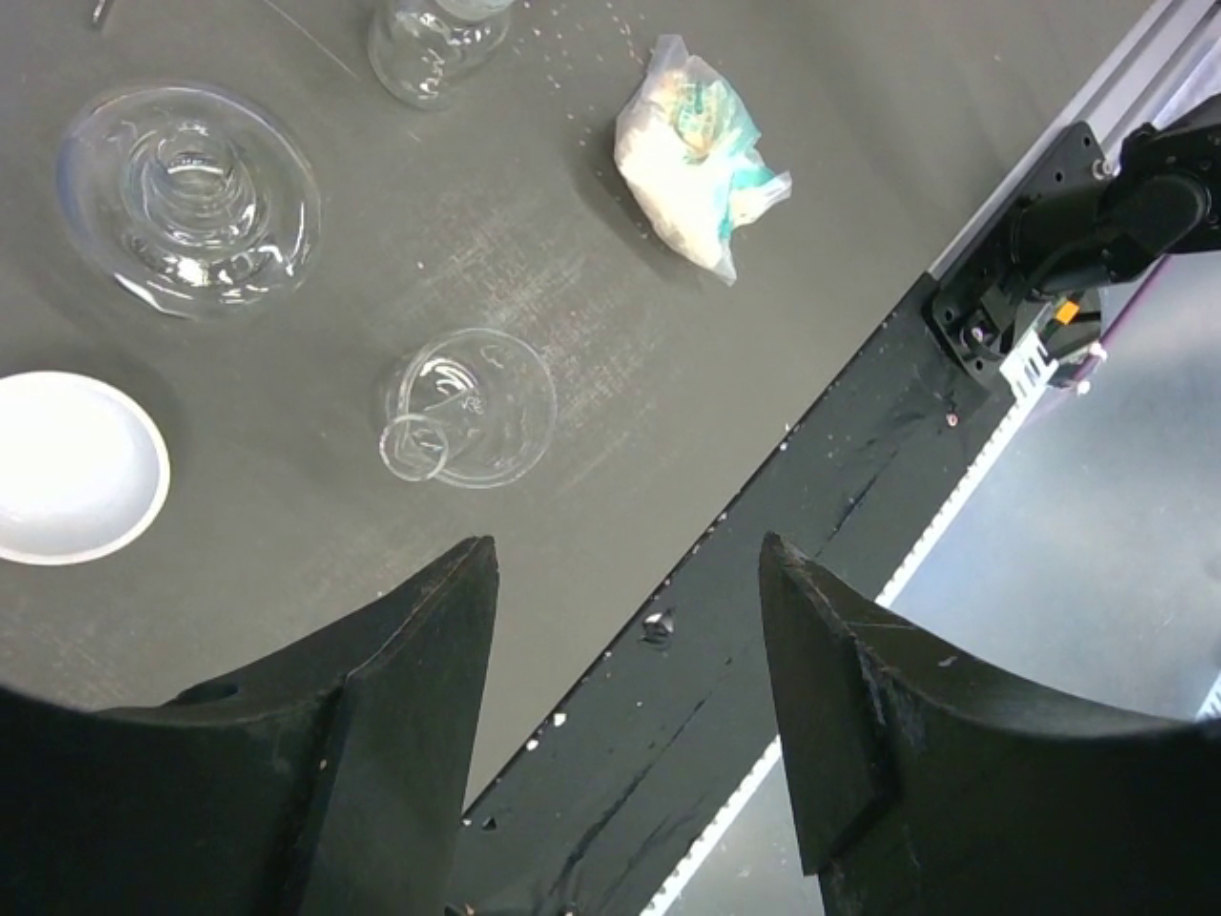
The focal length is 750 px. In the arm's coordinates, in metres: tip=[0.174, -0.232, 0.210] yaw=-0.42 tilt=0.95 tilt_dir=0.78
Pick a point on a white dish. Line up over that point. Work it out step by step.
White dish: pixel (82, 449)
Going straight down, the gripper lands at: (428, 498)
Offset right in the picture ≈ -0.124 m
Offset up in the picture ≈ 0.022 m
Picture right, in the arm's axes = (cos(yaw), sin(yaw)) = (cos(-0.42), sin(-0.42)) = (0.913, -0.408)
Picture up, in the arm's axes = (-sin(yaw), cos(yaw)) = (0.408, 0.913)
Move = offset right × picture right + offset up × picture up = -0.124 × (0.913, -0.408) + 0.022 × (0.408, 0.913) = (-0.104, 0.071) m
Target = tip + move = (0.174, -0.232) + (-0.104, 0.071) = (0.070, -0.161) m
Length of the move = √((-0.104)² + 0.071²) = 0.126 m
Lined up already (within 0.02 m)? 0.126 ≥ 0.02, so no
